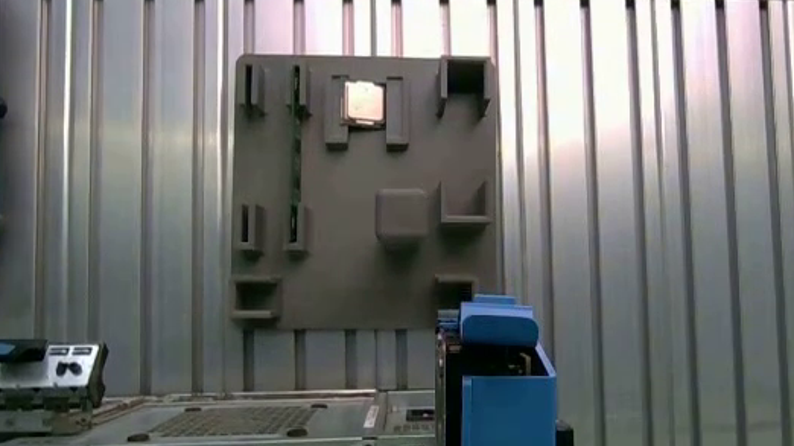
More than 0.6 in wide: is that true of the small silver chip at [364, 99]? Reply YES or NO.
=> YES
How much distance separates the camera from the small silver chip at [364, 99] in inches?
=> 18.5 in
